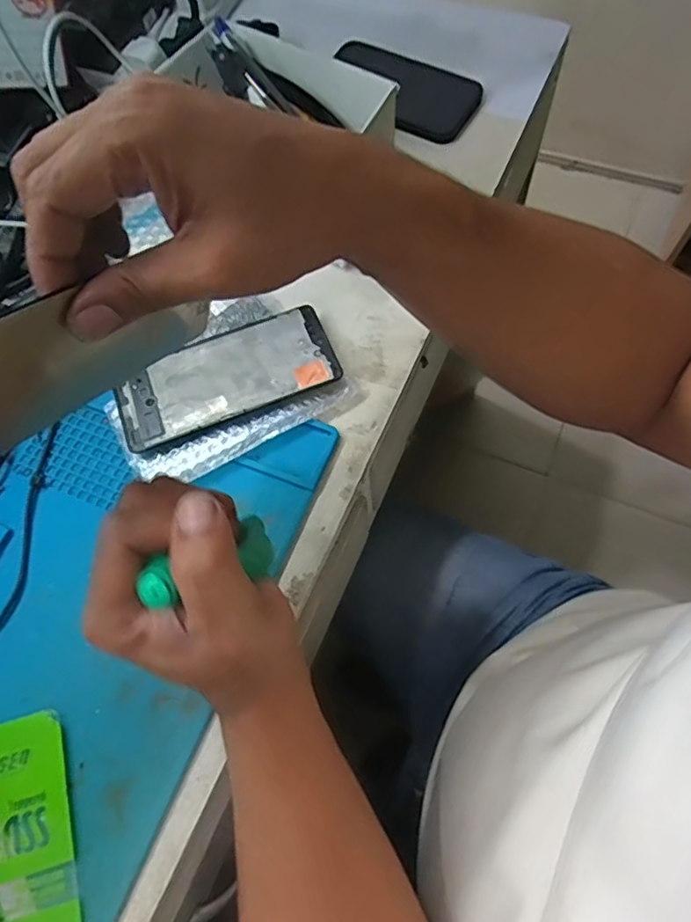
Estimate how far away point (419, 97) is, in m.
0.54
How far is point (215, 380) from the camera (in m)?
0.42
